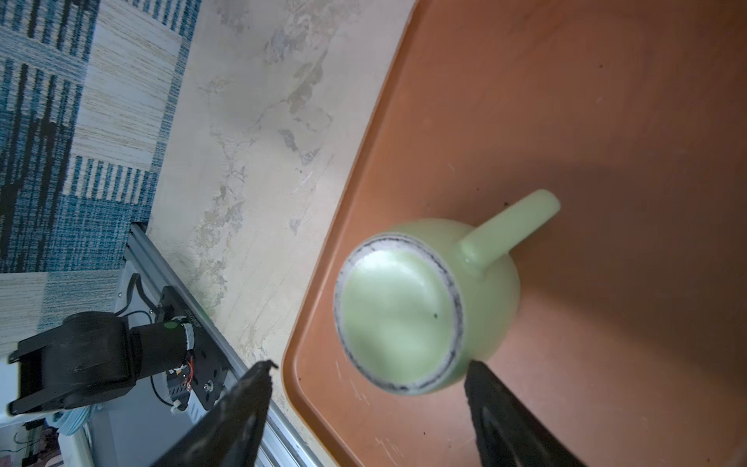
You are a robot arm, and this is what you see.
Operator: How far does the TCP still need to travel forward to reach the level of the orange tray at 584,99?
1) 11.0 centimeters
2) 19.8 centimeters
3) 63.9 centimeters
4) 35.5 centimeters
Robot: 1) 11.0 centimeters
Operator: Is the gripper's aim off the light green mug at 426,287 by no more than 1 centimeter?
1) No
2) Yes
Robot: 1) No
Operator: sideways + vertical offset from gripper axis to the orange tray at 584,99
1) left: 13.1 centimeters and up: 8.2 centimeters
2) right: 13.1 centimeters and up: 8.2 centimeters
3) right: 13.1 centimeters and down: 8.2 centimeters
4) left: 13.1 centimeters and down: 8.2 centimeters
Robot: 2) right: 13.1 centimeters and up: 8.2 centimeters
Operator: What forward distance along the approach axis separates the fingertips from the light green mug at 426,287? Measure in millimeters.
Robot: 15 millimeters.
